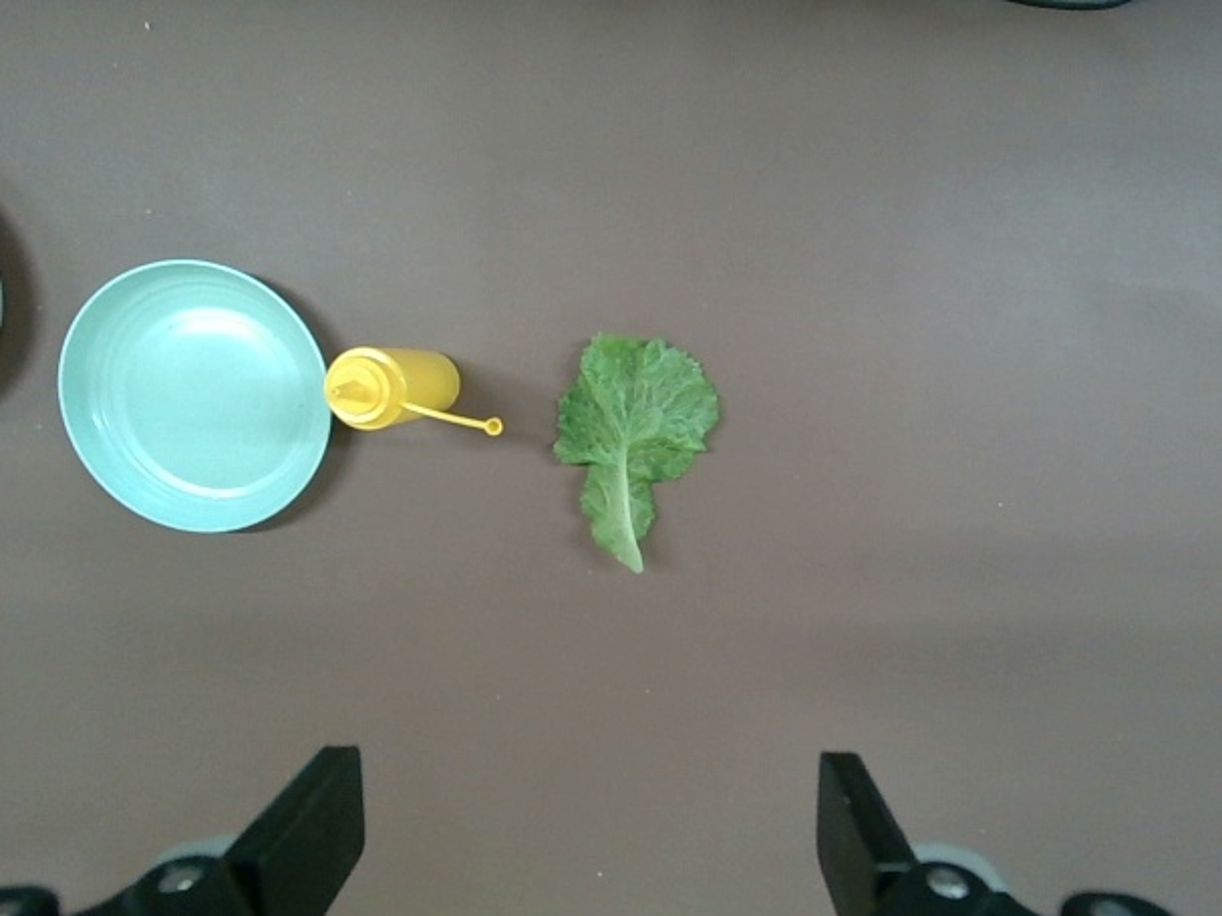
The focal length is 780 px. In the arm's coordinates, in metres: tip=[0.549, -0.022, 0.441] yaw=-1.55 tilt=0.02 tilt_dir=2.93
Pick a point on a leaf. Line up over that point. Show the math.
Leaf: at (641, 407)
Spot straight below the gripper: (632, 487)
Offset right in the image ≈ 0.007 m
Offset up in the image ≈ 0.060 m
Image right, in the arm's axes = (cos(yaw), sin(yaw)) = (cos(-1.55), sin(-1.55)) = (0.021, -1.000)
Image up, in the arm's axes = (-sin(yaw), cos(yaw)) = (1.000, 0.021)
Move = offset right × image right + offset up × image up = 0.007 × (0.021, -1.000) + 0.060 × (1.000, 0.021) = (0.060, -0.006) m
Goal = tip + move = (0.549, -0.022) + (0.060, -0.006) = (0.609, -0.028) m
Length of the move = √(0.060² + (-0.006)²) = 0.060 m
Lined up before the move (within 0.02 m)? 0.060 ≥ 0.02, so no
